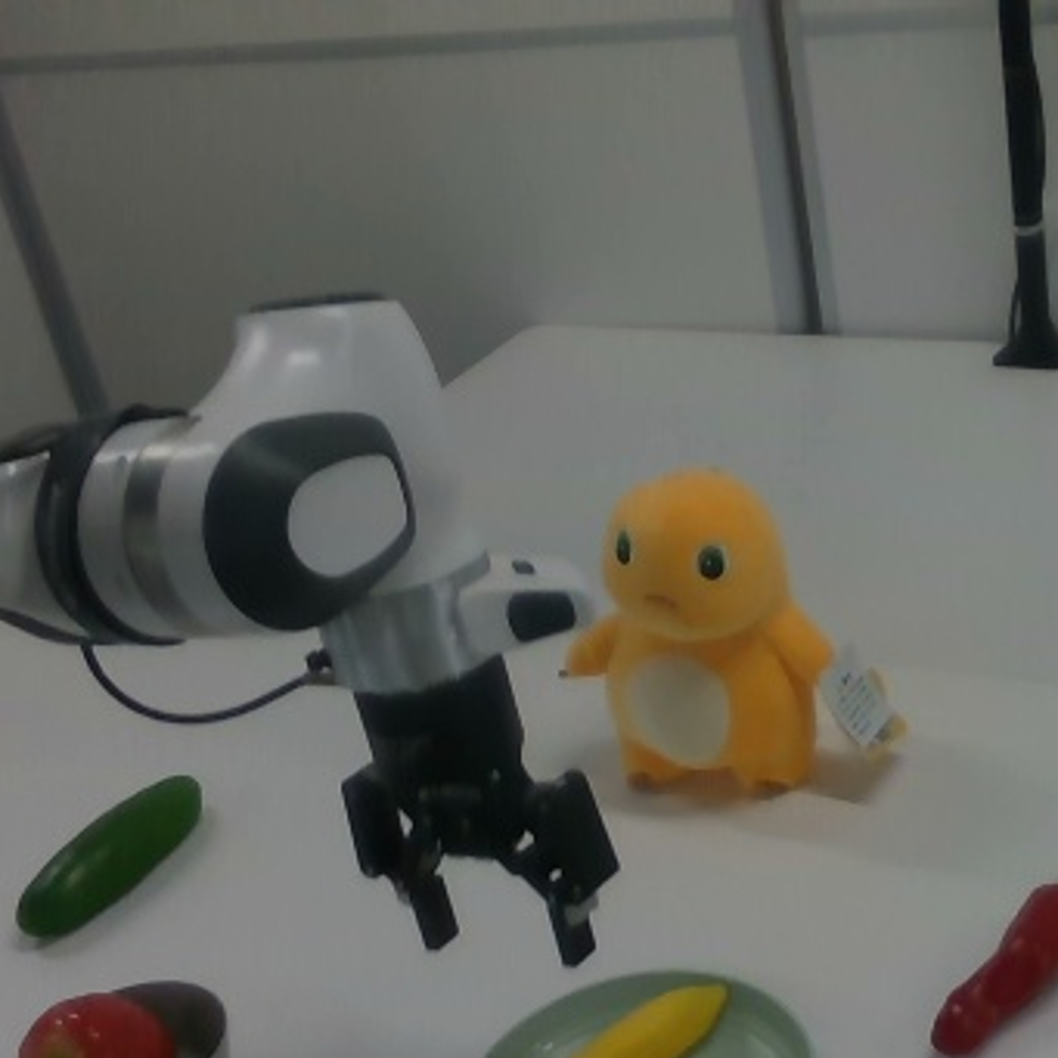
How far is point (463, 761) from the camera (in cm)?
90.2
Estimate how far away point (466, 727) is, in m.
0.898
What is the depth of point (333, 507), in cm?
78.5
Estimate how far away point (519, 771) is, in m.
0.926
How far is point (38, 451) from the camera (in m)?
0.812
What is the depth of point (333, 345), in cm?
81.4
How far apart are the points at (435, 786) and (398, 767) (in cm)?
2.0
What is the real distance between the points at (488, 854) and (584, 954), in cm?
7.0
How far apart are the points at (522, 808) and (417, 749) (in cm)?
6.0
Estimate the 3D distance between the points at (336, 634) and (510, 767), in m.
0.107
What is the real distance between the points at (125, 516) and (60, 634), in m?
0.096
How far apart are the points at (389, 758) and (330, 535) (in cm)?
15.4
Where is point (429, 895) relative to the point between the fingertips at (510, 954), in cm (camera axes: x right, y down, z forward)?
-4.4, -3.0, 0.9
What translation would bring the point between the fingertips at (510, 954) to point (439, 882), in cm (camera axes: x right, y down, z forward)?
-4.0, -3.6, 1.5
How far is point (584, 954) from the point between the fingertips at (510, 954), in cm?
5.7
